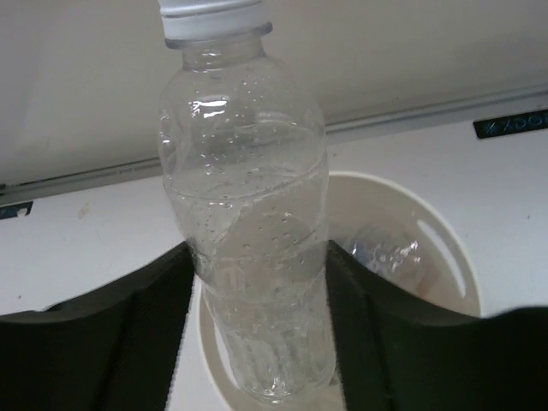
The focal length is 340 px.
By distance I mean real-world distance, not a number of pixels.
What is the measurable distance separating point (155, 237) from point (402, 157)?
433 millimetres

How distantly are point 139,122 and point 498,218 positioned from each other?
56.9cm

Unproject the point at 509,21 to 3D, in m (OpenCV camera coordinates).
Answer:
(0.288, -0.230, 0.405)

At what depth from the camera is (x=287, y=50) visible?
444mm

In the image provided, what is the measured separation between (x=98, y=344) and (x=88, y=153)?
701 mm

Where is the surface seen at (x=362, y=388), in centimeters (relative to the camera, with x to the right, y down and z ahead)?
(2.3, 4.6, 8.5)

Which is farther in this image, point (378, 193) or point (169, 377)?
point (378, 193)

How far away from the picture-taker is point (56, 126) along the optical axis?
58.9cm

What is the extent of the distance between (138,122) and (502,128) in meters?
0.58

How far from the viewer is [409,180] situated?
48.7 cm

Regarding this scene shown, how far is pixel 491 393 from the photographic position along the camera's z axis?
0.131 ft

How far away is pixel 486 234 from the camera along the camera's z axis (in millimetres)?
429

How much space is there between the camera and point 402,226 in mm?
272

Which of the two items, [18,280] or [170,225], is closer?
[170,225]

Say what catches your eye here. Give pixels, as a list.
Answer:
- plain clear bottle (247,197)

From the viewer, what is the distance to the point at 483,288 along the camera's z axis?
408 millimetres

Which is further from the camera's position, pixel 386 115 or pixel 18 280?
pixel 18 280

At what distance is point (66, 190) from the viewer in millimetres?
714
